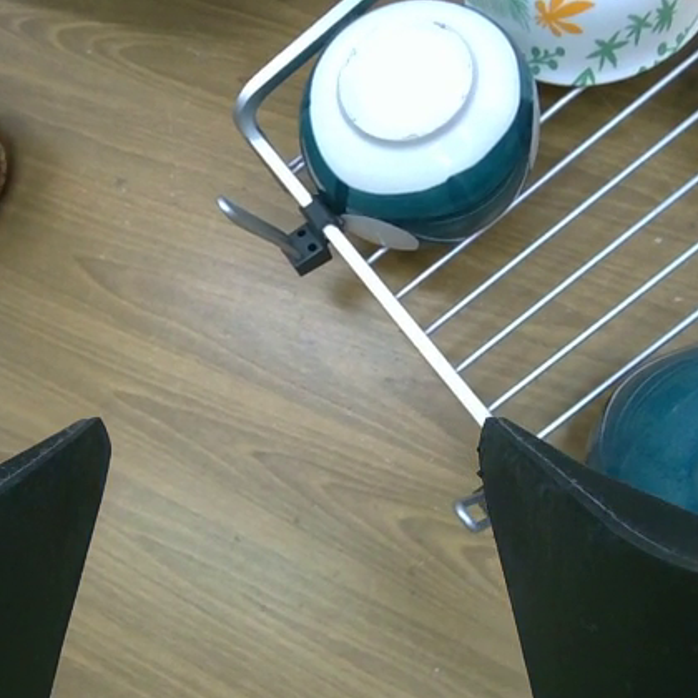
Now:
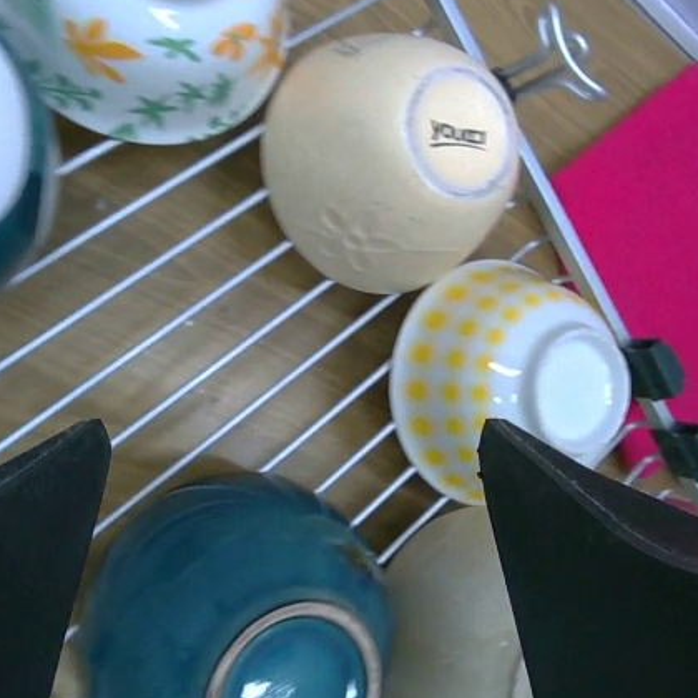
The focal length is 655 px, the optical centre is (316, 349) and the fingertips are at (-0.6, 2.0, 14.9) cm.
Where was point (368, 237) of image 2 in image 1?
out of view
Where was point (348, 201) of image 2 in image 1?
out of view
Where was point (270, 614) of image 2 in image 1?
out of view
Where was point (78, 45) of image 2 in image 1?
[545, 17]
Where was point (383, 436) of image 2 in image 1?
out of view
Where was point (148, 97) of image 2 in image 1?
[602, 38]
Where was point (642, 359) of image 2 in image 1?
out of view
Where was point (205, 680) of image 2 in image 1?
out of view
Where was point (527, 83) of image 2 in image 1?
out of view
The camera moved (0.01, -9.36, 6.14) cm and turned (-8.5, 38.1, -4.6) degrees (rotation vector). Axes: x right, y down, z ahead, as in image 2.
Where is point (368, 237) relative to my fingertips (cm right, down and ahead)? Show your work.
Same point in image 1: out of view, so can't triangulate
Depth by eye ≈ 25.3 cm
Right of the camera = (x - centre x) · depth / focal length = (368 - 316) · 25.3 / 655 = 2.0 cm
Down from the camera = (y - centre y) · depth / focal length = (237 - 349) · 25.3 / 655 = -4.3 cm
From the fingertips = (right, down, depth) - fingertips = (2.0, -4.3, 25.3) - (-0.6, 2.0, 14.9) = (2.6, -6.3, 10.4) cm
Would closing now pinch that exact spot? no
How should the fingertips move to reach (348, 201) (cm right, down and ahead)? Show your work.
Same point in image 1: out of view, so can't triangulate
Depth by eye ≈ 24.6 cm
Right of the camera = (x - centre x) · depth / focal length = (348 - 316) · 24.6 / 655 = 1.2 cm
Down from the camera = (y - centre y) · depth / focal length = (201 - 349) · 24.6 / 655 = -5.6 cm
From the fingertips = (right, down, depth) - fingertips = (1.2, -5.6, 24.6) - (-0.6, 2.0, 14.9) = (1.8, -7.6, 9.7) cm
Would closing now pinch that exact spot? no
